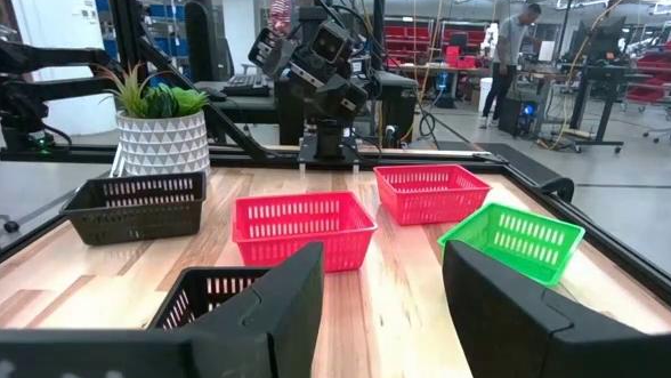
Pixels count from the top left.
what depth is the point at (550, 48) at
Measure in m. Digits only.
3.49

For this image, determine the depth of the point at (407, 235). Measure in m. Digits only.
0.52

Does the point at (51, 8) appear deeper in the image than the point at (169, 280)?
Yes.

How much distance separates the camera from the point at (15, 311), in m? Digits only.
0.35

Where along the depth axis is the point at (635, 236), counting from the camera, in m? Digits only.
2.00

How far away from the viewer does the point at (501, 113) sit, in m? Digits only.
3.67

How long would a straight line from the point at (635, 236) to the point at (15, 311) be, in m? Digits only.
2.59

